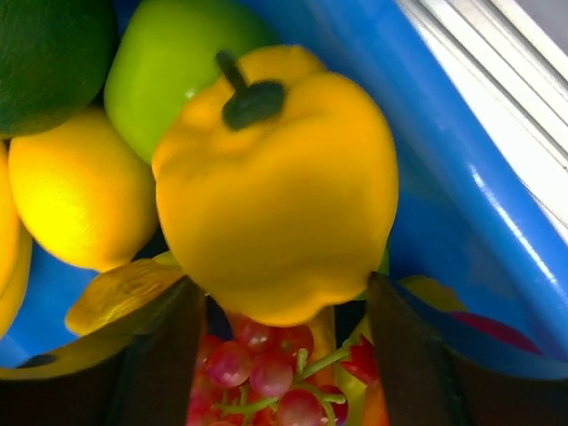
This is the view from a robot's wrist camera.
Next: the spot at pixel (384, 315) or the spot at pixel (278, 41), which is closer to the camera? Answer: It looks like the spot at pixel (384, 315) is nearer.
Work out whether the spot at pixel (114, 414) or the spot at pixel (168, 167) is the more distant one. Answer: The spot at pixel (168, 167), by depth.
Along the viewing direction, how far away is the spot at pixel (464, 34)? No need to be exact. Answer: Depth: 0.24 meters.
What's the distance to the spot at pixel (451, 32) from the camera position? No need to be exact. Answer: 0.24 meters from the camera.
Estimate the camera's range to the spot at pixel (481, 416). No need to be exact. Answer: Roughly 0.06 meters.
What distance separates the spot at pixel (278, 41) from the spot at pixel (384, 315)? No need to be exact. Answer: Roughly 0.12 meters.
